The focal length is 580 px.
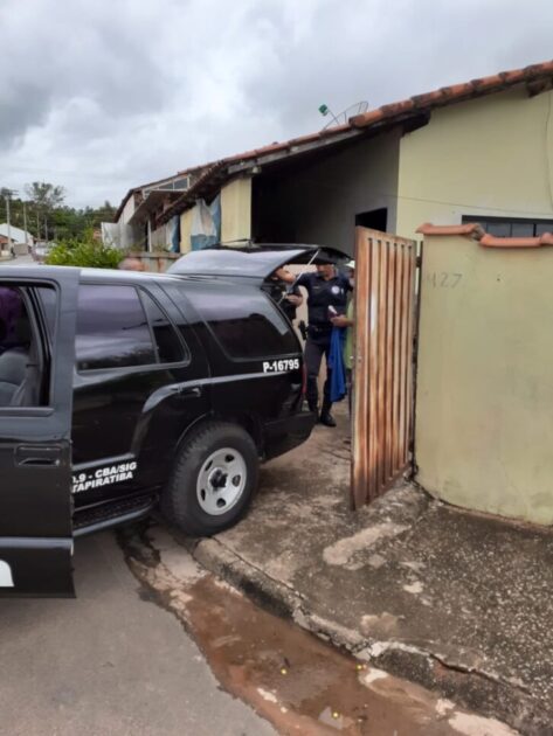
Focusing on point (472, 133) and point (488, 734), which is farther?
point (472, 133)

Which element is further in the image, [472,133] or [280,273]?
[472,133]

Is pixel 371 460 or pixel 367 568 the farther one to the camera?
pixel 371 460

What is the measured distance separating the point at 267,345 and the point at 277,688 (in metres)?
2.19

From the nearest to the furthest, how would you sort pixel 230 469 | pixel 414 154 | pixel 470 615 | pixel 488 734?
pixel 488 734 → pixel 470 615 → pixel 230 469 → pixel 414 154

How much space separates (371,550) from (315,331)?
289cm

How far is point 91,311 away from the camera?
10.3 ft

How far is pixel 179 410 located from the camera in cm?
340

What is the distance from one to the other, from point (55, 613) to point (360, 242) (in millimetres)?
2645

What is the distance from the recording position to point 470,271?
3781 mm

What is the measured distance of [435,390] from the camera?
13.4 feet

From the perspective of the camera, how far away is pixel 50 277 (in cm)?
295

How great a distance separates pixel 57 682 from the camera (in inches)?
98.2

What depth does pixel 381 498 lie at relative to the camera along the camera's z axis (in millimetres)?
4164

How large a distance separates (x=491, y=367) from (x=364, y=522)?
1316 mm

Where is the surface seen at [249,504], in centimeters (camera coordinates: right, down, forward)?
(-18, 93, 398)

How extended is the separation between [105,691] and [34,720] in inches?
11.5

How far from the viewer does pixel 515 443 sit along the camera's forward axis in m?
3.78

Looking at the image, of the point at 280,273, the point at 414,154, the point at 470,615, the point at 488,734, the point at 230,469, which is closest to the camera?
the point at 488,734

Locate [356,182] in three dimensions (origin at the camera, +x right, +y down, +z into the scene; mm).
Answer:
(1285, -2995, 9422)

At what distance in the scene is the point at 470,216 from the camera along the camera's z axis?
8609mm

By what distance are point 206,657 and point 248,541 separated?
3.17ft

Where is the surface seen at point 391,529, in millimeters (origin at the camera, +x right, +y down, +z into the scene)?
(743, 1050, 3779)
